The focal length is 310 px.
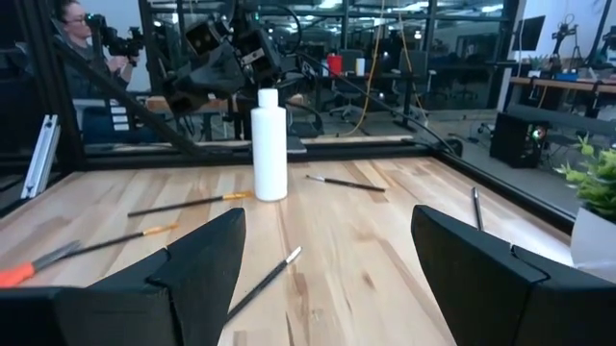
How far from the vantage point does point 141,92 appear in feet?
5.425

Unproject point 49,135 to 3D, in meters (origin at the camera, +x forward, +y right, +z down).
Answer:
(0.532, -0.442, -0.058)

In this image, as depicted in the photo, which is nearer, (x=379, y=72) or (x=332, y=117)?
(x=379, y=72)

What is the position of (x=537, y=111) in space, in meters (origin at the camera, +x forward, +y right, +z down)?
(3.067, 2.279, -0.573)

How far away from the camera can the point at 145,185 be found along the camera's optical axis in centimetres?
52.7

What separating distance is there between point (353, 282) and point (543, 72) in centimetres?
381.2

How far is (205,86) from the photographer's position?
0.415 m

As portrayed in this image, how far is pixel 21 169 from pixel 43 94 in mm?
154

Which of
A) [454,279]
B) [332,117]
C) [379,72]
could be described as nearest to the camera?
[454,279]

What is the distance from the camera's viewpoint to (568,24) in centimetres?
317.3

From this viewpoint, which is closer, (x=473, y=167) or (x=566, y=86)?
(x=473, y=167)

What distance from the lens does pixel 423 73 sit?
460.2 centimetres

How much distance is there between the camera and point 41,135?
53.2 centimetres

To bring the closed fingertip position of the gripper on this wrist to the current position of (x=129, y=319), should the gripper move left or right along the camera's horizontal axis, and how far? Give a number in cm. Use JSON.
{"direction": "left", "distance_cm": 3.8}

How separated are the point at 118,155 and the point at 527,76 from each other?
374.6cm

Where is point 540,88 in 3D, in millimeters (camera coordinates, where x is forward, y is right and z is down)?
(3133, 2359, -819)

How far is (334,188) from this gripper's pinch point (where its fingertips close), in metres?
0.415

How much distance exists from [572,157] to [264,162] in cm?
349.3

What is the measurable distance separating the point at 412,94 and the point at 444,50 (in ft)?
2.492

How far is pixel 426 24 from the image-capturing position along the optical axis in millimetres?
4452

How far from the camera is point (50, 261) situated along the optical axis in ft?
1.069

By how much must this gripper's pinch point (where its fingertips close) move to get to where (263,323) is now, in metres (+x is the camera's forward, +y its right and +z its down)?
(0.150, -0.047, 0.109)

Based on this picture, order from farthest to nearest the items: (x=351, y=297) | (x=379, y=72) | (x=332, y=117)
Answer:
(x=332, y=117) > (x=379, y=72) > (x=351, y=297)

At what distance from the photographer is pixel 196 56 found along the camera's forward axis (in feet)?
1.476

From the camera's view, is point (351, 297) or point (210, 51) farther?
point (210, 51)

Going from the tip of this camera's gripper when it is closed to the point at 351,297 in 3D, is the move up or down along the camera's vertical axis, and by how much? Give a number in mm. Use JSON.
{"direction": "down", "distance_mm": 99}

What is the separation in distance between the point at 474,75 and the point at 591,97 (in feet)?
6.705
